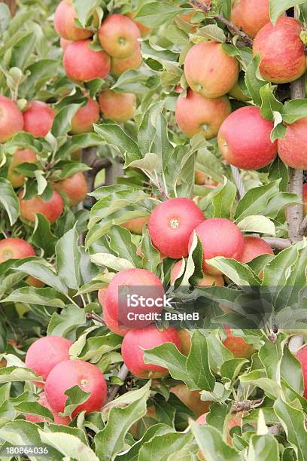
### distance from camera to the ripe apple @ x=247, y=139 in m?
1.35 metres

### What's the depth to the point at x=43, y=351 in m?
1.36 metres

### So how far away from us is the point at x=129, y=283 in this picture in m?
1.29 metres

### Estimate the distance from the camera to the point at x=225, y=77. Use m.
1.40 metres

### Tell me the distance from the viewpoint to the point at x=212, y=235. Use m.
1.28 metres

